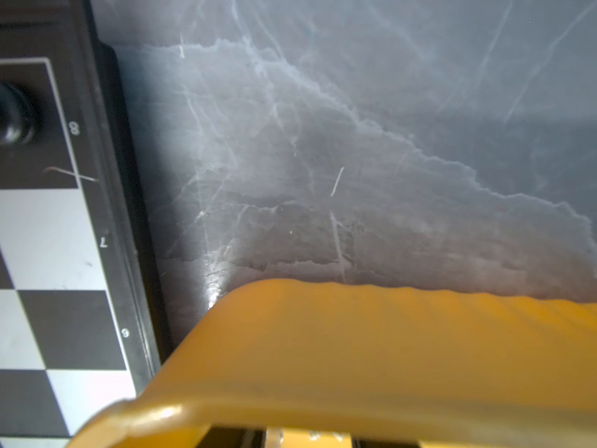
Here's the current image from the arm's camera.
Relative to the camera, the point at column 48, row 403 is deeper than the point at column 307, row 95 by 2.6 cm.
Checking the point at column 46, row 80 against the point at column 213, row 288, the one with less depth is the point at column 46, row 80.
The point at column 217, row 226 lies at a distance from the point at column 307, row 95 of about 6.0 cm.
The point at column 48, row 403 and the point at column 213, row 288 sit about 8.6 cm from each other.
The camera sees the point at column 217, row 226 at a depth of 10.7 cm.
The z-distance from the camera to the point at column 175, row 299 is 11.8 cm.
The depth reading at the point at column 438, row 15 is 8.0 cm.
